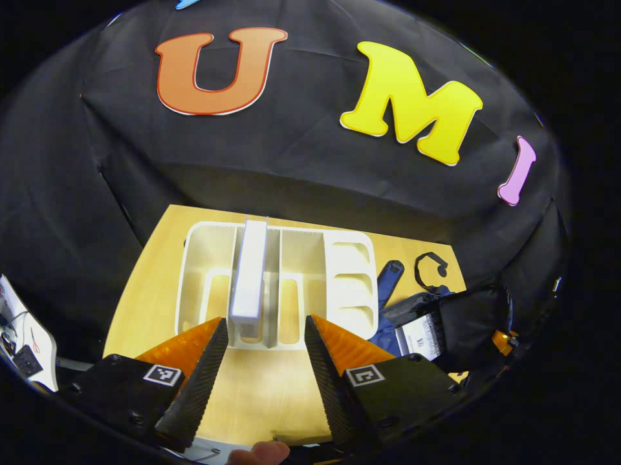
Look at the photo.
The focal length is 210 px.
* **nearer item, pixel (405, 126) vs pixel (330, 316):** Pixel (330, 316).
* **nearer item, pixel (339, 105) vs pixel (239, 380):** Pixel (239, 380).
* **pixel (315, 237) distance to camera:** 38.3 centimetres.
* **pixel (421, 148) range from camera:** 40.3 centimetres.
